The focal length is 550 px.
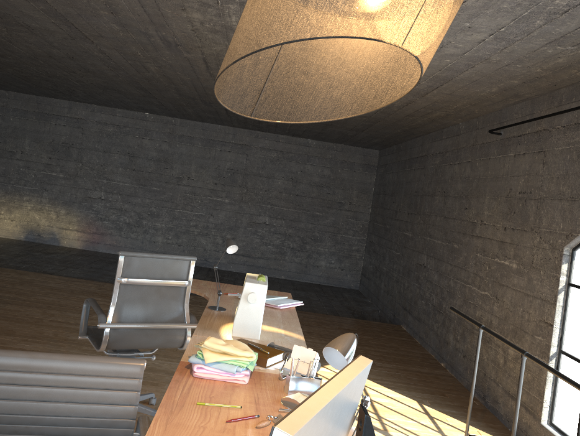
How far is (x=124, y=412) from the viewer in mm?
1753

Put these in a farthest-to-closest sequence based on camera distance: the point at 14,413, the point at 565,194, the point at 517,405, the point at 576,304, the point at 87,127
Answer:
the point at 576,304
the point at 87,127
the point at 565,194
the point at 517,405
the point at 14,413

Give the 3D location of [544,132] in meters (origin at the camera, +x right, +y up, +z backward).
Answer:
(1.94, 0.65, -4.12)

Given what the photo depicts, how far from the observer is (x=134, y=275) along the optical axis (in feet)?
9.89

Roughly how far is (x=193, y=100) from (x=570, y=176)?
16.5ft

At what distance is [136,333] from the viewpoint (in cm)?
301

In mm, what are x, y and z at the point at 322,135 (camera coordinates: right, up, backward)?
(544, 1380, -9075)

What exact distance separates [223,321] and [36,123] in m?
8.32

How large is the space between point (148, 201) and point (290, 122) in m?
9.03

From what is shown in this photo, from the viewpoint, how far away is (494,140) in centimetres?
502

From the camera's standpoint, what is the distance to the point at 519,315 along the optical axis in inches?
165

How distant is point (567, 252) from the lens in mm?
3701

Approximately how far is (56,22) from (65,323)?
261cm

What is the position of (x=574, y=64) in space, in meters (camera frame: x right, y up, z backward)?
(1.77, 0.95, -3.34)

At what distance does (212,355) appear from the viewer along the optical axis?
2.05m

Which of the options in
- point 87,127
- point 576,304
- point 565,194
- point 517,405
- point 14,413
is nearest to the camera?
point 14,413

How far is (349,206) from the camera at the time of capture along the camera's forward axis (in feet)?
33.2

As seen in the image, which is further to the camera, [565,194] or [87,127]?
[87,127]

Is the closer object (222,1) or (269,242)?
(222,1)

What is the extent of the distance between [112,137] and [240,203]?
2.61 metres

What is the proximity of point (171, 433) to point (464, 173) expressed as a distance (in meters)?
4.73

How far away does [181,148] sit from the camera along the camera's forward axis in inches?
391

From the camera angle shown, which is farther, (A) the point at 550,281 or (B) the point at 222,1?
(A) the point at 550,281
